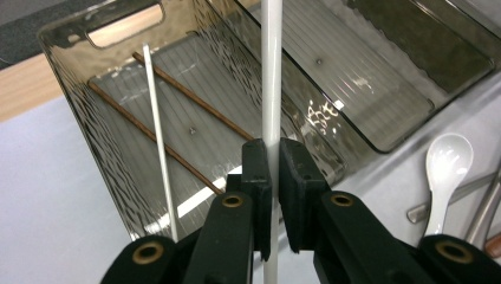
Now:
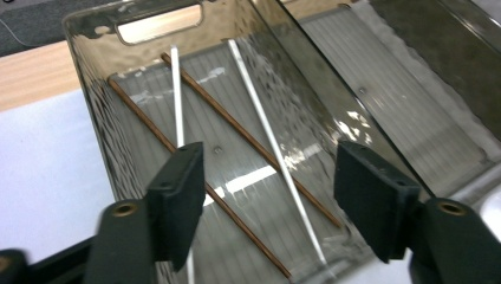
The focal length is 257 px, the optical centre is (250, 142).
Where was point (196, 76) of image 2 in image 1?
[167, 69]
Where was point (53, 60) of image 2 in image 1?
[37, 72]
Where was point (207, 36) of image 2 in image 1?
[172, 31]
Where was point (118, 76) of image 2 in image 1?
[97, 78]
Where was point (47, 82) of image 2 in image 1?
[34, 92]
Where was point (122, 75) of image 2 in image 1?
[100, 77]
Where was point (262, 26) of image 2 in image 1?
[215, 16]
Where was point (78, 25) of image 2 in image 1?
[51, 37]
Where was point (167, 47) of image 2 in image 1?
[137, 46]
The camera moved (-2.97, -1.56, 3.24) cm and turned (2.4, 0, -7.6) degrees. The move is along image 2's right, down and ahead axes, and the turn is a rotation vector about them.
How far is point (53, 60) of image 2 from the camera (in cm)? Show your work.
Match in image 1: (37, 72)
Lens distortion: small
Corrected for the turn = (37, 72) rotated by (-2.4, 0, 7.6) degrees = (50, 56)
Shift in y = 56 - 60 = -4 px, too small to triangulate
Depth ~ 29.8 cm
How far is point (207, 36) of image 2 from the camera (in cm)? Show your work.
Match in image 1: (172, 31)
Lens distortion: small
Corrected for the turn = (172, 31) rotated by (-2.4, 0, 7.6) degrees = (188, 34)
Shift in x = 188 - 207 = -19 px
Pixels from centre = 188 - 250 = -62 px
Depth = (focal length * move right - pixels from centre * move ahead) / shift = (257 * (-2.97) - (-62) * 3.24) / (-19) = (-763.29 - (-200.88)) / (-19) = -562.41 / (-19) = 29.6 cm
